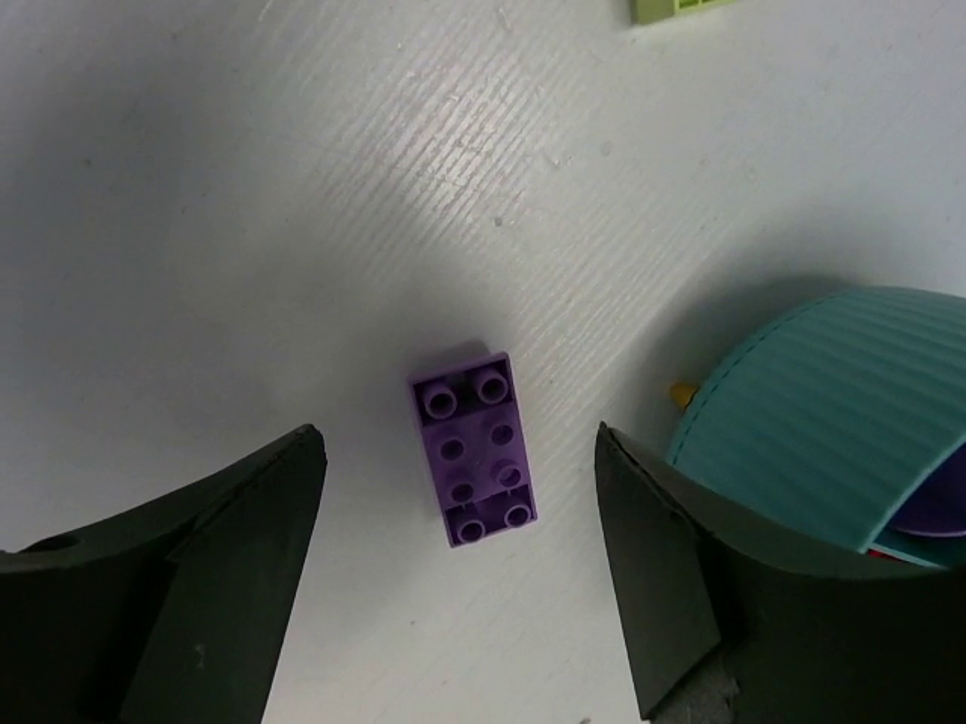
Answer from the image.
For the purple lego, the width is 3.1 cm.
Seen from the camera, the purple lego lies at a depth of 18.2 cm.
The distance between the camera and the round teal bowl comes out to 15.7 cm.
